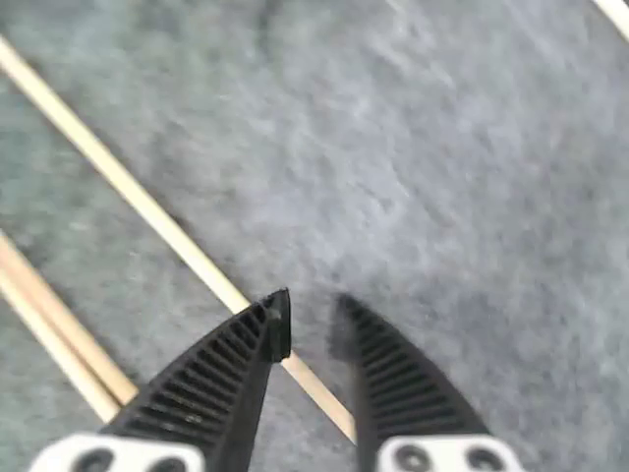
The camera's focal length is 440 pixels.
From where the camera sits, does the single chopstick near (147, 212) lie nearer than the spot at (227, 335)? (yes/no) no
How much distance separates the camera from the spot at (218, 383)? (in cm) 9.7 centimetres
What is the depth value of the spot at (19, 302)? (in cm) 14.0 centimetres
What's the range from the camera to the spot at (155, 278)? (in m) 0.144 metres
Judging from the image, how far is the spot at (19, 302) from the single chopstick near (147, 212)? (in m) 0.049 metres
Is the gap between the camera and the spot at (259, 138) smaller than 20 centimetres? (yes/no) yes
